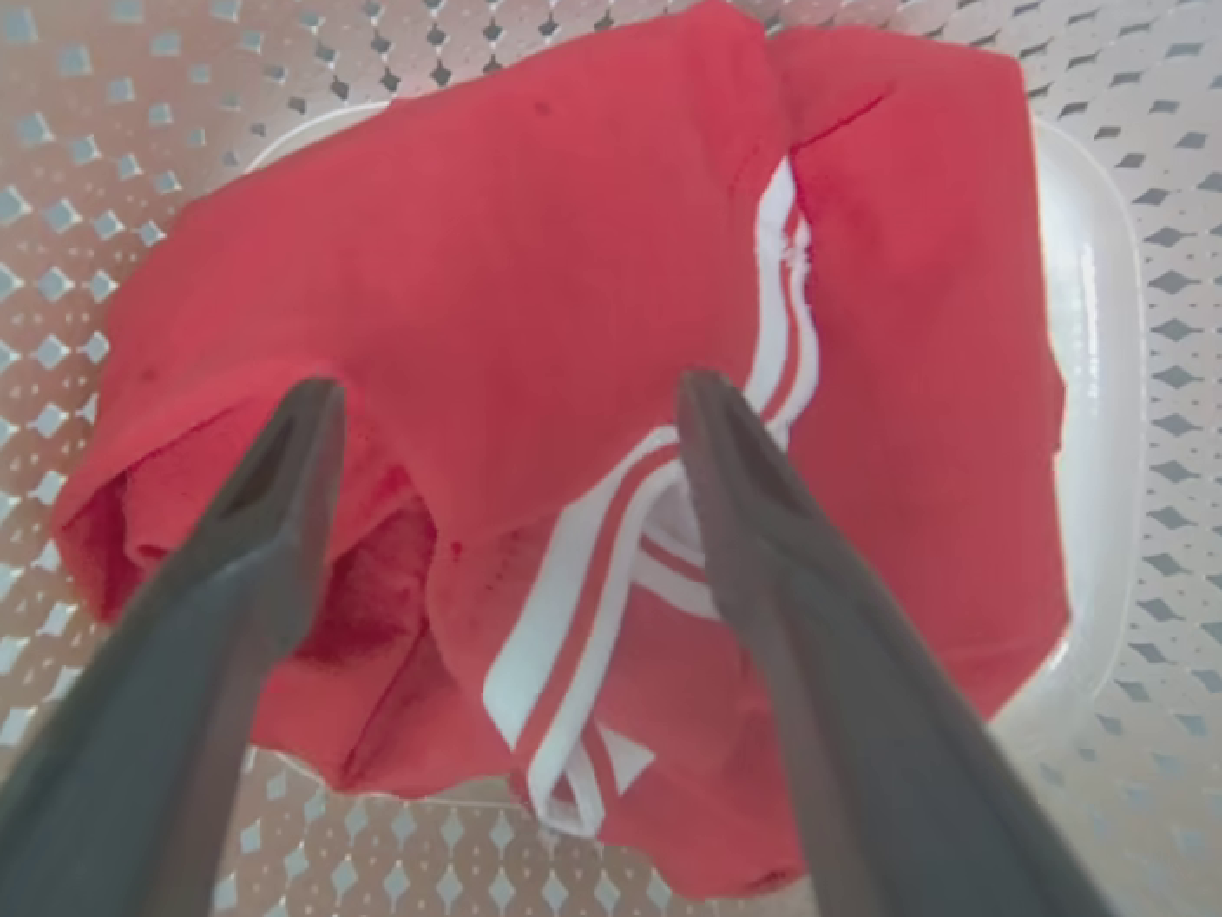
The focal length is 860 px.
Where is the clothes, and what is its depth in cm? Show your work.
Location: (554, 252)
Endpoints: (129, 279), (1060, 535)
Span in pixels = √((1060 − 129)² + (535 − 279)²) = 966 px
Real span ≈ 18.6 cm
Depth = focal length × real span / span in pixels = 860 × 18.6 / 966 = 16.6 cm
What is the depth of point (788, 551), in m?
0.080
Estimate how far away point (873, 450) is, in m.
0.159
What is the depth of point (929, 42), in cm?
17.3
